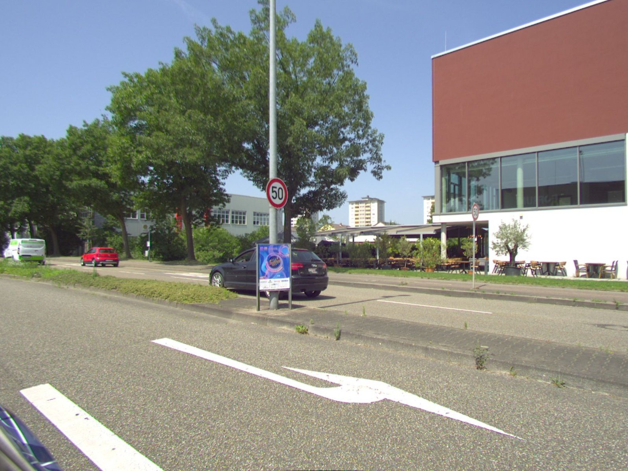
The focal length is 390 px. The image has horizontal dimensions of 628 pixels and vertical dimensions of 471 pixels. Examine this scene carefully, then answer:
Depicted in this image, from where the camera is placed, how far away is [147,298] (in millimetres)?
9833

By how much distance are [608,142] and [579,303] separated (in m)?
13.4

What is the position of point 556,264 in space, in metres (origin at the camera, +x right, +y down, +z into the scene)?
(13.39, 1.57, 21.11)

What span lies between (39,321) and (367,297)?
811 cm

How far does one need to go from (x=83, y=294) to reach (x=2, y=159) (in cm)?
5135

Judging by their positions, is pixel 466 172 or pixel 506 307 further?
pixel 466 172

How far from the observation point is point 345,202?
2576 centimetres

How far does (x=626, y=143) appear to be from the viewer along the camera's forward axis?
63.0ft

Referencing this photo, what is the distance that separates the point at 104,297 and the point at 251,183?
743 inches

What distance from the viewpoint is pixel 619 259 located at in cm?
1928

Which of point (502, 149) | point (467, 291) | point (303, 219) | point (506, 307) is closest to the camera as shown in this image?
point (506, 307)

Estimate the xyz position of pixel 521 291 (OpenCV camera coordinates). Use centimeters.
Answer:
(695, 182, 1284)

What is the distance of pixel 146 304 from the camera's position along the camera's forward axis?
9551 mm

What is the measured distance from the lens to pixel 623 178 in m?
19.3

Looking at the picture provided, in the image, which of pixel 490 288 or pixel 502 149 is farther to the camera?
pixel 502 149

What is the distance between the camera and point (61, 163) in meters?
35.8

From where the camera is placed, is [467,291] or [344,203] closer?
[467,291]

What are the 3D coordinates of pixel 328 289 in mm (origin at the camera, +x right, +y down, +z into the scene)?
(348, 1239, 9305)

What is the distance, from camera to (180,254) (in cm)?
4528

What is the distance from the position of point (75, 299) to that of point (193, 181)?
21.3m

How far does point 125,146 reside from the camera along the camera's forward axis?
89.0ft

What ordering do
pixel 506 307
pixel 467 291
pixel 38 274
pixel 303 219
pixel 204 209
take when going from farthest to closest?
1. pixel 204 209
2. pixel 303 219
3. pixel 38 274
4. pixel 467 291
5. pixel 506 307

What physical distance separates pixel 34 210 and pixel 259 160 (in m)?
42.6
